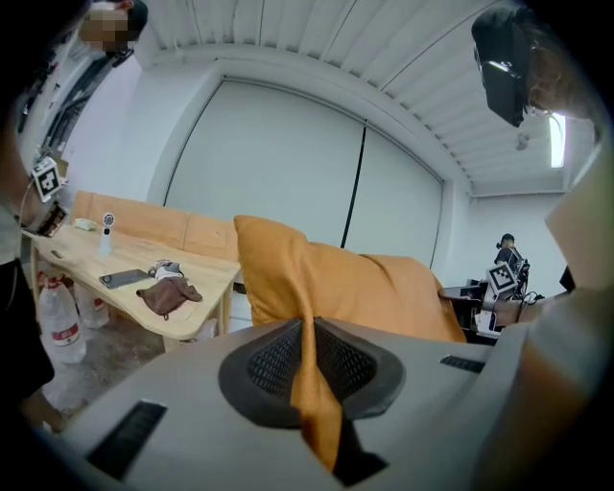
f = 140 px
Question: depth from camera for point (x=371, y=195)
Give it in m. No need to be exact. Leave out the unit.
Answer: 1.45

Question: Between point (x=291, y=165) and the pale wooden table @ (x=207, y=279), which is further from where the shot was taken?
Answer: point (x=291, y=165)

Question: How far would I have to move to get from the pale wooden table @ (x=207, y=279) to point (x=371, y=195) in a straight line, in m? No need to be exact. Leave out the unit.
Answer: 1.62

